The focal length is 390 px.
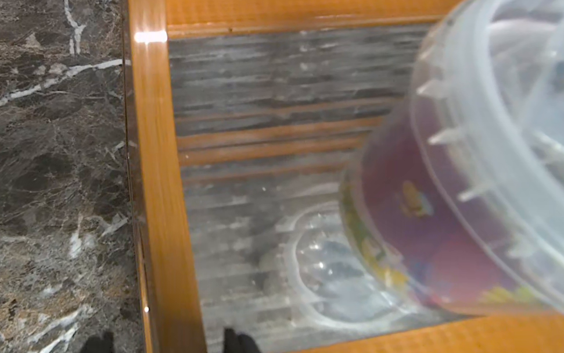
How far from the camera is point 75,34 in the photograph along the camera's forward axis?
0.968 ft

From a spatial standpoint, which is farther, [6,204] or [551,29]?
[6,204]

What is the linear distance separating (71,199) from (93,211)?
1.8cm

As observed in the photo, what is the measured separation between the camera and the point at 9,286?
0.22 m

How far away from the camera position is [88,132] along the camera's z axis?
0.890ft

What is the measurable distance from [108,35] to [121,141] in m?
0.10

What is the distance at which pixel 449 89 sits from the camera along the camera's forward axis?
82 millimetres

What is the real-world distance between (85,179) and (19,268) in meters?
0.07

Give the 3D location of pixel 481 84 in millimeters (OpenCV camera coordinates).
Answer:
(33, -16, 79)

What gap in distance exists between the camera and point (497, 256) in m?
0.08

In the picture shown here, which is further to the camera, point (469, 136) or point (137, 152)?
point (137, 152)

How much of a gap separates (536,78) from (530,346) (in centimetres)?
7.8

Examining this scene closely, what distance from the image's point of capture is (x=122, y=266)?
251 millimetres

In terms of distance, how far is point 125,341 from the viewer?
0.778ft

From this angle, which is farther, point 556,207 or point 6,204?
point 6,204

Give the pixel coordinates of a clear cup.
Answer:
(558, 154)

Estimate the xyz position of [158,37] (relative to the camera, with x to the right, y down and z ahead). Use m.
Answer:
(-0.033, -0.035, 0.097)

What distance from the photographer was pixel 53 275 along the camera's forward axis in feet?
0.76
